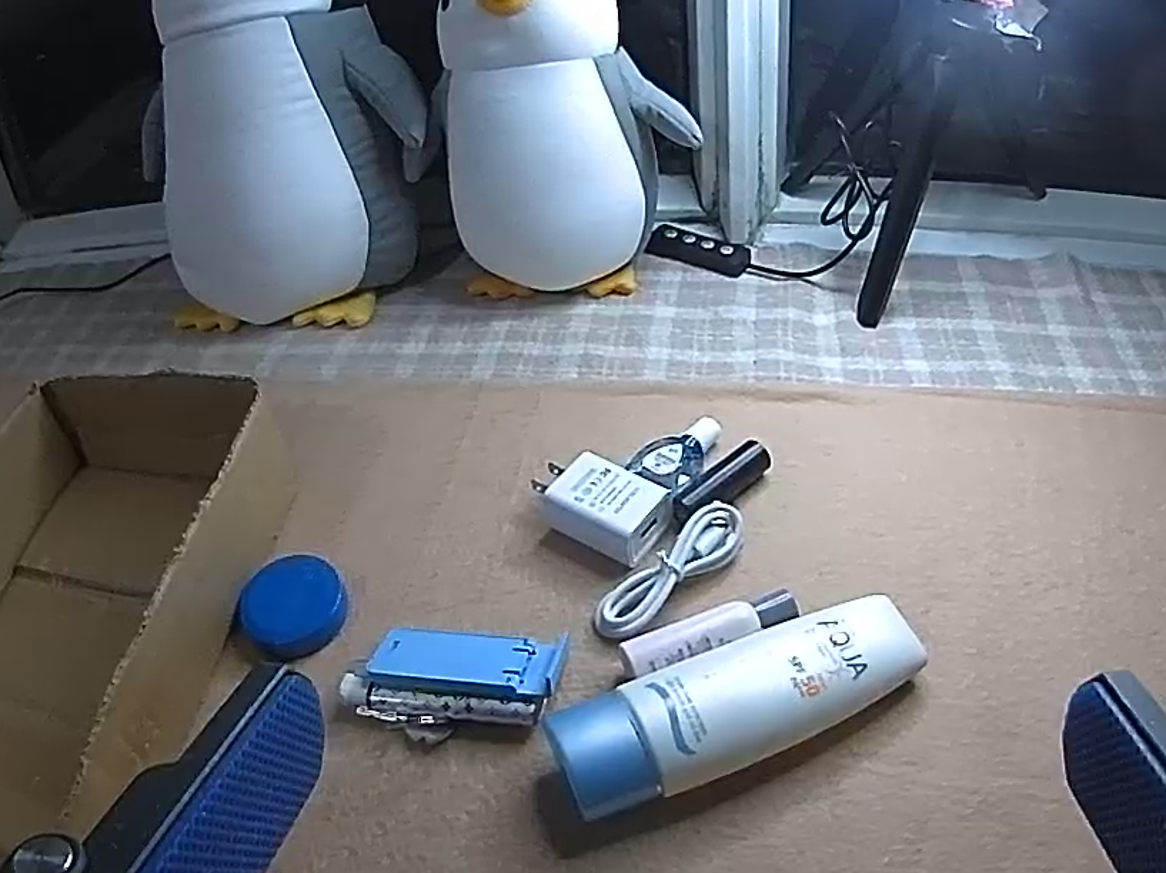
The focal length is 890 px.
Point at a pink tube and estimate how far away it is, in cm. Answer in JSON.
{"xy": [685, 638], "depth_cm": 32.8}
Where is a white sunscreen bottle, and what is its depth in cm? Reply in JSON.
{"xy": [742, 699], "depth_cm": 29.7}
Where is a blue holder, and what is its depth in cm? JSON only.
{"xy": [468, 664], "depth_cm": 32.6}
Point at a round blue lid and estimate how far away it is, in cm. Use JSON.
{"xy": [293, 606], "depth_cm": 34.8}
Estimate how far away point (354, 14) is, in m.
0.47
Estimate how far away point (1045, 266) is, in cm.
55.2
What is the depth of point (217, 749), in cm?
8.4
